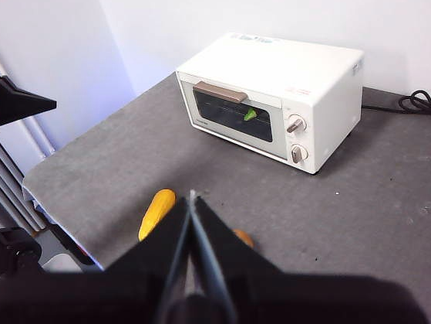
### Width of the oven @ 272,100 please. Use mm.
266 mm.

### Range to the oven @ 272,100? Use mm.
668 mm.

